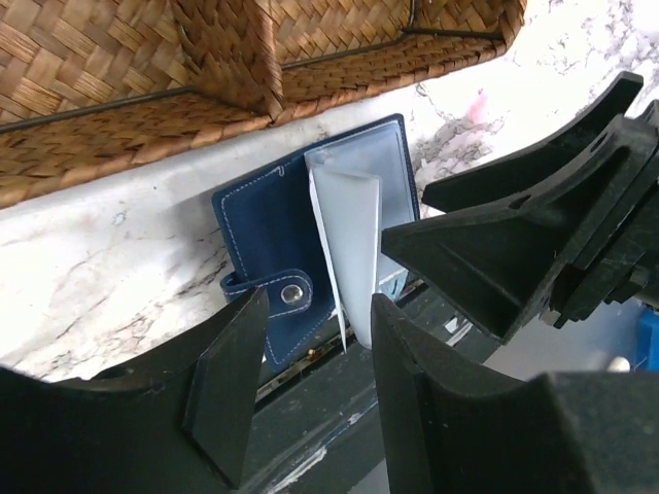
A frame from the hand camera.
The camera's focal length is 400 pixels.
For alignment with the brown wicker divided tray at <115, 86>, the direction of travel is left.
Distance from the claw tips to the card holder at <264, 211> is estimated at 0.072 m.
